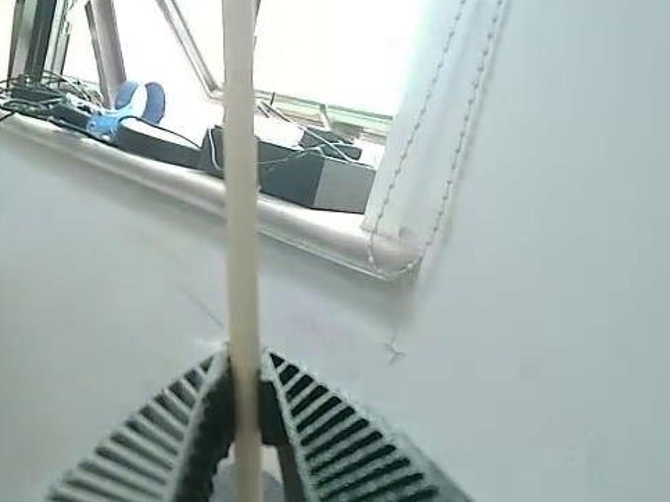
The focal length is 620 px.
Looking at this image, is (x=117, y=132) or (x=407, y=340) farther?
(x=117, y=132)

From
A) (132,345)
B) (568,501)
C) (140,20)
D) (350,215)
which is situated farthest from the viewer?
(140,20)

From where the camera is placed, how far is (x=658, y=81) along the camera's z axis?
16.81 inches

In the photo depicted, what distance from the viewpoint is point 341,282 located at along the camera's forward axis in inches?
22.19

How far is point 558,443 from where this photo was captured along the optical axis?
1.495 feet

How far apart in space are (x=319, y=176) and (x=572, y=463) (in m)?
0.32

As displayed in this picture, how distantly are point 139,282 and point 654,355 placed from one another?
0.53 m

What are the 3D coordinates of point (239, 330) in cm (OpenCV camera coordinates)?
(-1.9, 1.6, 12.1)

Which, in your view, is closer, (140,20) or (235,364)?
(235,364)

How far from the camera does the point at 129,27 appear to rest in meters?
1.22

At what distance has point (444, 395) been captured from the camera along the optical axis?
50.5 centimetres

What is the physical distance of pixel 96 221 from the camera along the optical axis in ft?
2.56

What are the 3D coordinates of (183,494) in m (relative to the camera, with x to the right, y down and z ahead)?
(-0.022, 0.035, 0.088)

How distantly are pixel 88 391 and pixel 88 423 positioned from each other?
4.0 centimetres

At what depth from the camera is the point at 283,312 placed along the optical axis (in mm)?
601

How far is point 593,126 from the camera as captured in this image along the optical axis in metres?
0.45

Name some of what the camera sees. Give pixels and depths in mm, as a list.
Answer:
- single chopstick (237,164): 114 mm

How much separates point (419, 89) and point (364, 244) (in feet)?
0.44
